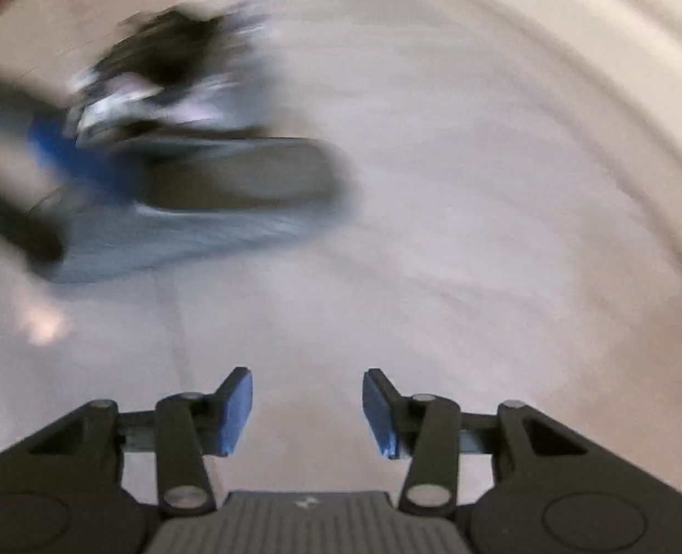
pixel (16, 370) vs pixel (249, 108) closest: Pixel (16, 370).
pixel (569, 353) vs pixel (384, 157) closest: Pixel (569, 353).
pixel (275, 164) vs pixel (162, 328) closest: Pixel (162, 328).
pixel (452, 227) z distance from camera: 12.0 in.
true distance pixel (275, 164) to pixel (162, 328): 6.2 in.
